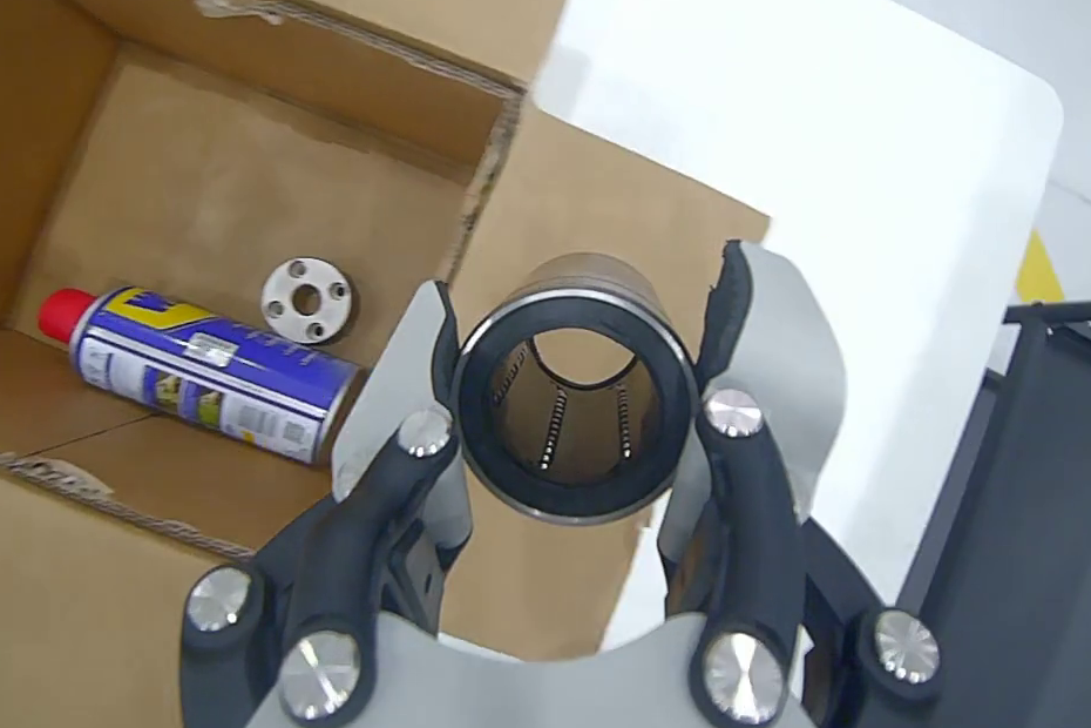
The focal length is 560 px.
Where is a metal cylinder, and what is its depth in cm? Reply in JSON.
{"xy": [553, 451], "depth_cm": 11.8}
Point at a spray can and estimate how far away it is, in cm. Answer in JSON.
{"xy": [229, 377], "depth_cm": 31.5}
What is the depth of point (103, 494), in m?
0.23
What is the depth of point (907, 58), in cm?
43.1
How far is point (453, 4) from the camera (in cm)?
23.9
